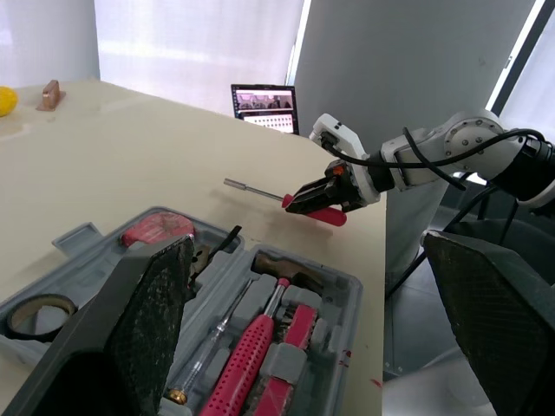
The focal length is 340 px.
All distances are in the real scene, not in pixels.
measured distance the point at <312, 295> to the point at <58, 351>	0.262 metres
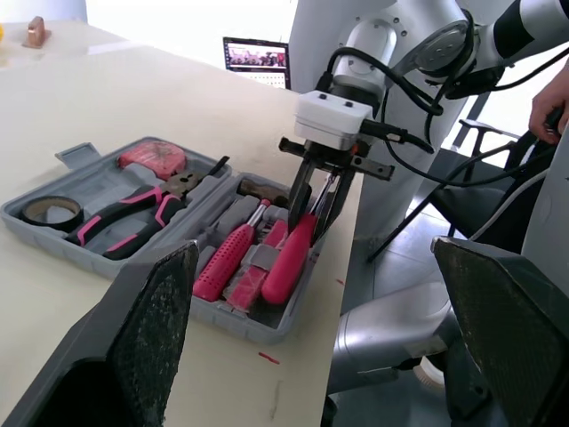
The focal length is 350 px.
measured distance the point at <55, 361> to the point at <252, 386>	0.184 metres
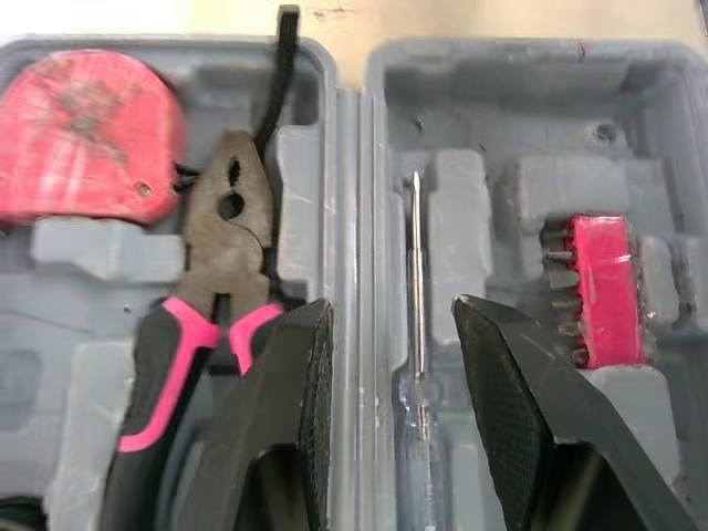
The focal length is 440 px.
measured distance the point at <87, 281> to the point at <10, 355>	0.032 metres
